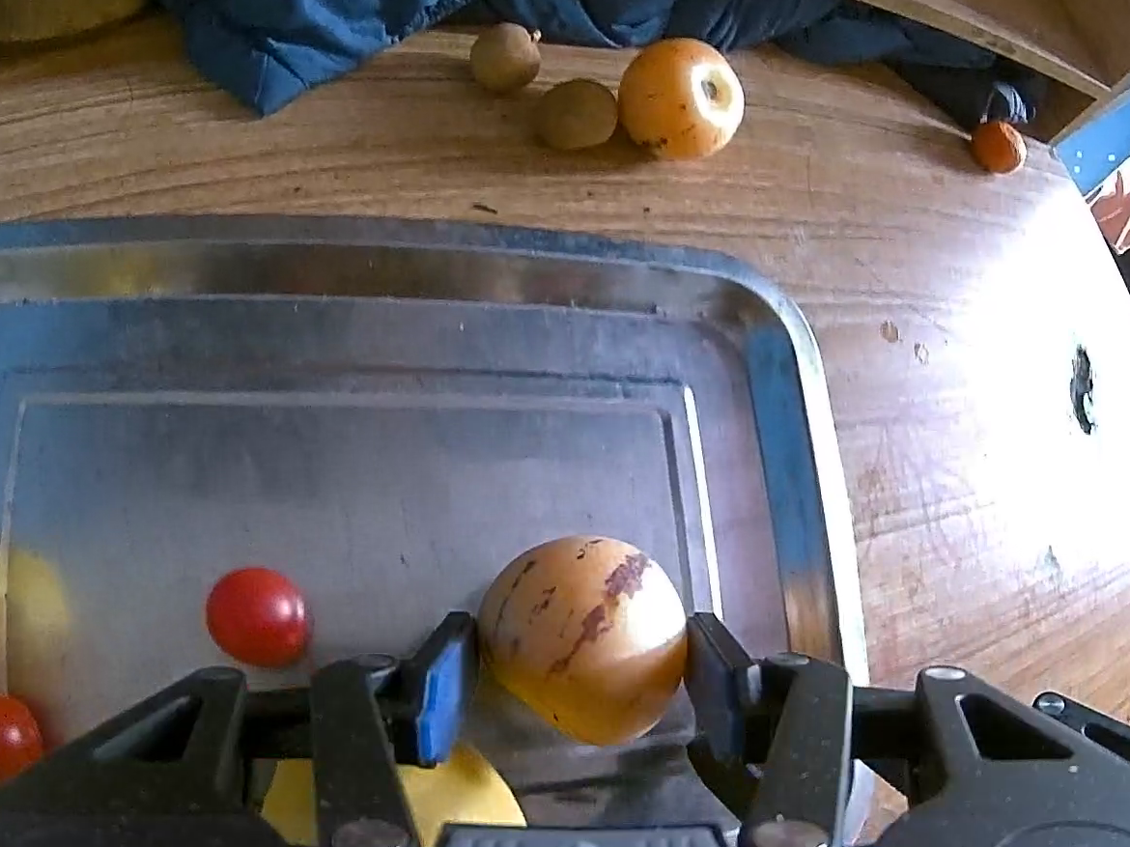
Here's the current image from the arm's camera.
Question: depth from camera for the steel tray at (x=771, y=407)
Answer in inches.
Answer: Close to 9.1 in.

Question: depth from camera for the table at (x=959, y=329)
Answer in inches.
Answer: Close to 11.1 in.

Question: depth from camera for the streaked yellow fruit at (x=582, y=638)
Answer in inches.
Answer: Close to 5.2 in.

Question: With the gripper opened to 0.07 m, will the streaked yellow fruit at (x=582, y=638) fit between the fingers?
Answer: yes

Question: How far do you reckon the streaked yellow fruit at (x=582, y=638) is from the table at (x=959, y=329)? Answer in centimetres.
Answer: Roughly 24.2 cm in a straight line.

